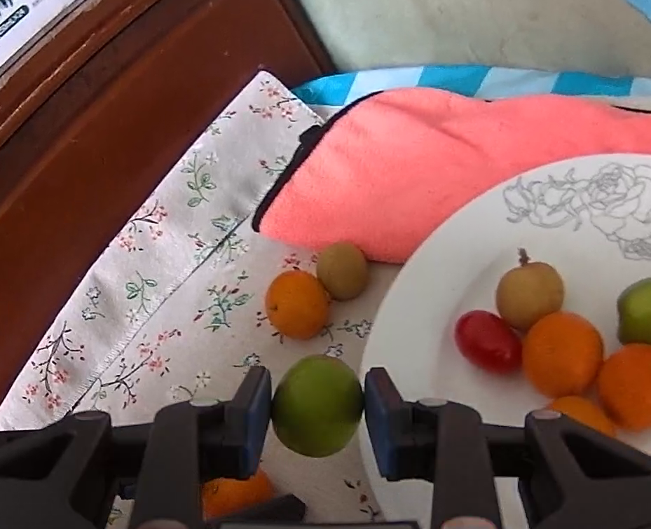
**Tell which is farther away: point (x=111, y=106) or the brownish-green fruit at pixel (x=341, y=270).**
point (x=111, y=106)

**Depth reading at point (x=84, y=380) (centimeters)? Number only.**
32.7

**Need depth of point (x=485, y=121) from the camera. Report lengths in centimeters. Number only.**
26.9

**Estimate the real-world distance between the brownish-green fruit at pixel (x=341, y=270) and point (x=371, y=293). Report lengths in centimeters. Number only.**
2.0

**I want to know how far point (x=111, y=106) is from point (x=485, y=121). Report lengths in centimeters. Number only.**
25.3

**depth from camera for point (x=371, y=293)
Report lengths in centimeters. Number only.**
26.5

**Please compute the straight-line distance between point (x=457, y=24) and point (x=350, y=481). Report lengths in centimeters. Number only.**
31.8

**What's the distance from my viewpoint to point (x=350, y=481) (centimeters)? Number only.**
20.4

